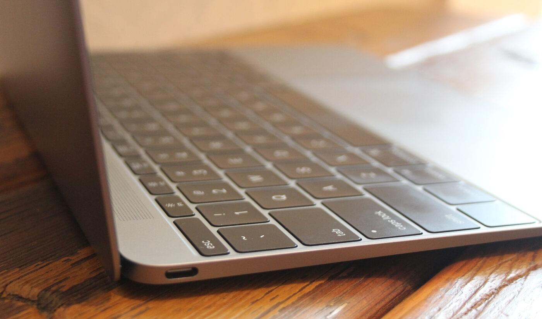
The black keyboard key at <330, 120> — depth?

13.4 in from the camera.

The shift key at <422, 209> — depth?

9.8 in from the camera.

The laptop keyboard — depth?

11.4 in from the camera.

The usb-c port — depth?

8.4 in from the camera.

